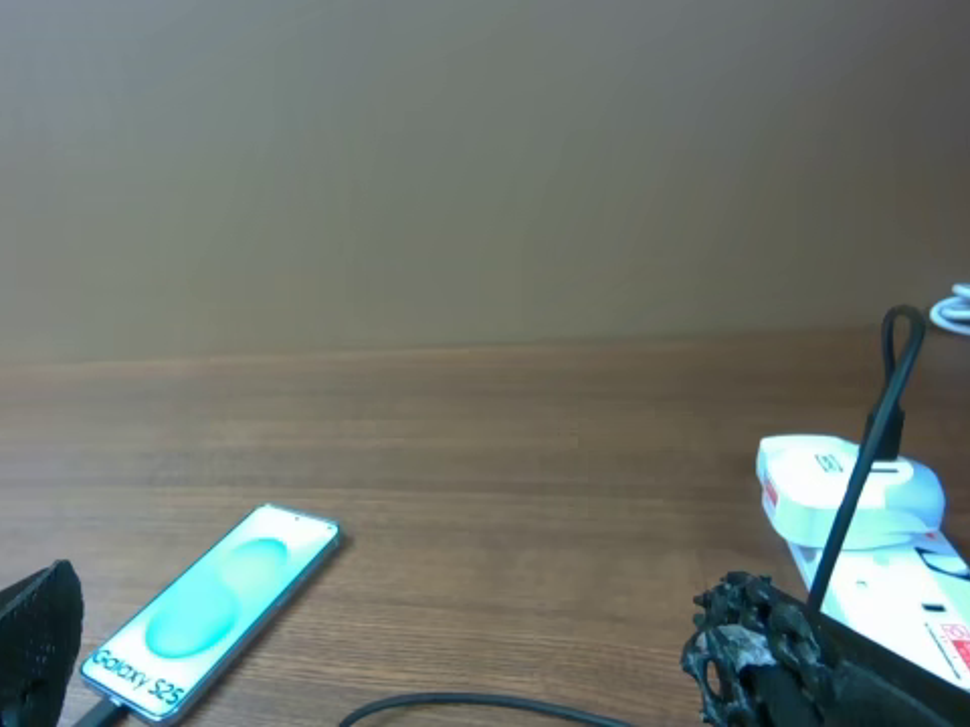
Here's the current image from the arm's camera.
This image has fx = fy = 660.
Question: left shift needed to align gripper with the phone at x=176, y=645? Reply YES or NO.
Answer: YES

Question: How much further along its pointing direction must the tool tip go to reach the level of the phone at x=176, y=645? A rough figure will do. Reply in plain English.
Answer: Only counting the approach direction, the phone at x=176, y=645 is forward of the fingertip plane by 17 centimetres.

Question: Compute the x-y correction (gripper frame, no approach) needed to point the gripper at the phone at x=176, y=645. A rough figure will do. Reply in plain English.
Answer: In the gripper frame, pointing the fingers straight at the phone at x=176, y=645 calls for a shift of 11 centimetres to the left and 19 centimetres down.

